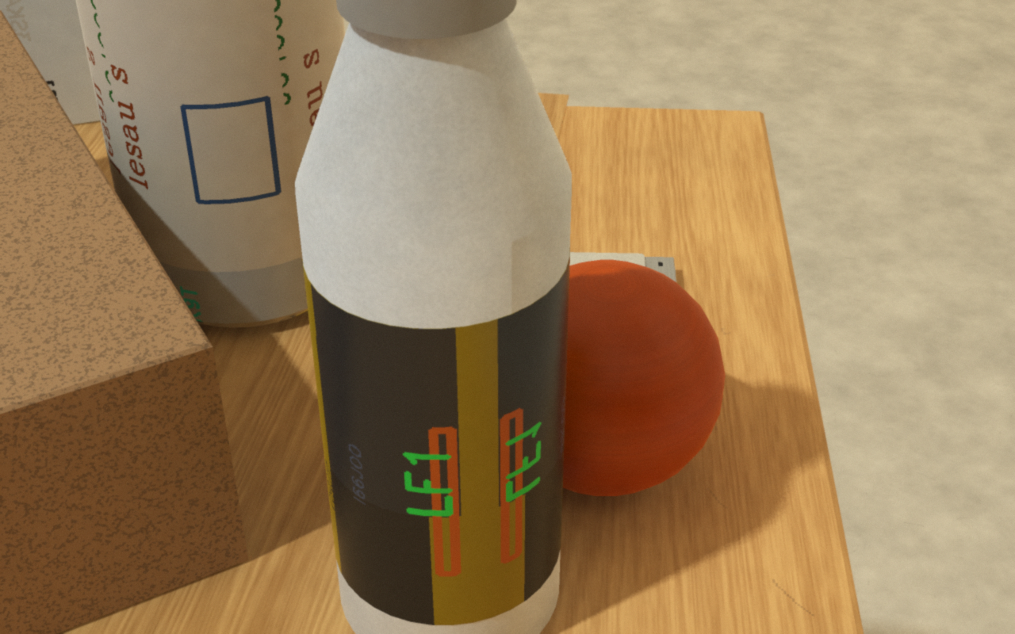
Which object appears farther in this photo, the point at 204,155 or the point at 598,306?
the point at 204,155

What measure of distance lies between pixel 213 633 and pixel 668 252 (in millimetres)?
190

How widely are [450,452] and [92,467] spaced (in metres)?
0.080

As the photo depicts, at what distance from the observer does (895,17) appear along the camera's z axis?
2214 millimetres

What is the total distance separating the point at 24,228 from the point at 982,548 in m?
1.129

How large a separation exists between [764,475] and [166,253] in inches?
6.71

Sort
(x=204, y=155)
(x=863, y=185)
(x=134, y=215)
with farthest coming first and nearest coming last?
(x=863, y=185), (x=134, y=215), (x=204, y=155)

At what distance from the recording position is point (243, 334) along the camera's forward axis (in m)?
0.385

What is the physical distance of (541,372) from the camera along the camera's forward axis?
25.2 centimetres

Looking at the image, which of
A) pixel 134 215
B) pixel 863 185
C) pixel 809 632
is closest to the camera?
pixel 809 632

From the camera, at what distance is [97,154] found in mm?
467

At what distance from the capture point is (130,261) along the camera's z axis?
30.0 centimetres

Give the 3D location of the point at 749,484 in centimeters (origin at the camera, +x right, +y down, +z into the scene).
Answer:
(6.0, 4.2, 33.6)

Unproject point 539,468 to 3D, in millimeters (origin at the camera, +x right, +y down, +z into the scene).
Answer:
(6, 30, 266)

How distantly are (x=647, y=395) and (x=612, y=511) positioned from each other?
43 mm

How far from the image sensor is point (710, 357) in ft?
1.015

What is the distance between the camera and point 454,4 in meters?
0.210

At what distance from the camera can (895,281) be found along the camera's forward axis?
1.610m

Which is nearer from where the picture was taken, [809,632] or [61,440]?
[61,440]

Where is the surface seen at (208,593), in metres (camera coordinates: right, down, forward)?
(-0.068, 0.063, 0.307)

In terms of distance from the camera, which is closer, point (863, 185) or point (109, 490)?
point (109, 490)

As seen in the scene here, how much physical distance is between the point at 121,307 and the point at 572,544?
11.7cm

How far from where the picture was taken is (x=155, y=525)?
294 mm
